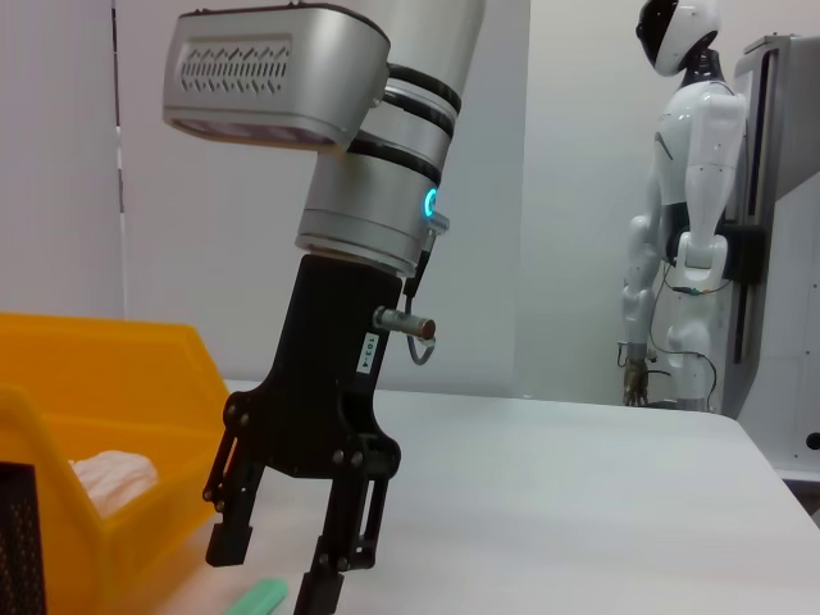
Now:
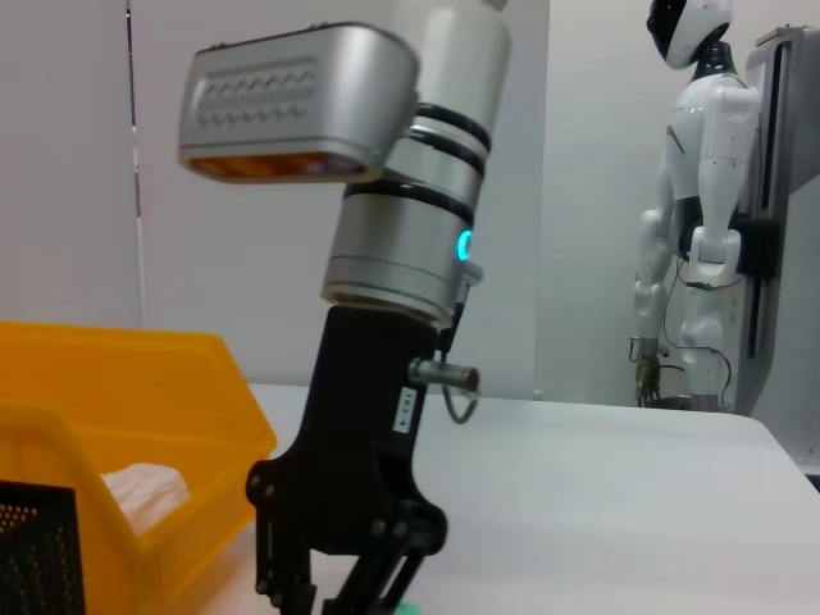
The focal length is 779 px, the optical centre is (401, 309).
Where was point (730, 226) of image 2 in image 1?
[717, 231]
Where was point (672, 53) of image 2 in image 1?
[660, 60]
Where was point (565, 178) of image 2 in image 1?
[555, 184]
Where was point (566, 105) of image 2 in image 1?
[557, 111]
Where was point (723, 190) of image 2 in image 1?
[709, 196]
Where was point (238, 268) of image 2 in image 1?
[221, 265]
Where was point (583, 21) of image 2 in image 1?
[574, 28]
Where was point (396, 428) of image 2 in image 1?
moved
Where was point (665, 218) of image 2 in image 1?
[653, 224]
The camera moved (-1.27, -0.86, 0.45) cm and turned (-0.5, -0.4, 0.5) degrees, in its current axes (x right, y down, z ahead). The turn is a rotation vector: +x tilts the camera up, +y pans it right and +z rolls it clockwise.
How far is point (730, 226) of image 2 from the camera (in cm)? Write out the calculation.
Match in image 1: (717, 231)
Lens distortion: small
With the camera's turn undone = (717, 231) rotated by (0.5, 0.4, -0.5) degrees = (723, 221)
Disparity in x = 723 - 730 = -7 px, too small to triangulate
Depth ≈ 177.6 cm
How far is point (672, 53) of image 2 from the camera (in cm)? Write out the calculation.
Match in image 1: (660, 60)
Lens distortion: small
With the camera's turn undone = (660, 60) rotated by (0.5, 0.4, -0.5) degrees = (665, 50)
Disparity in x = 665 - 672 = -7 px, too small to triangulate
Depth ≈ 188.2 cm
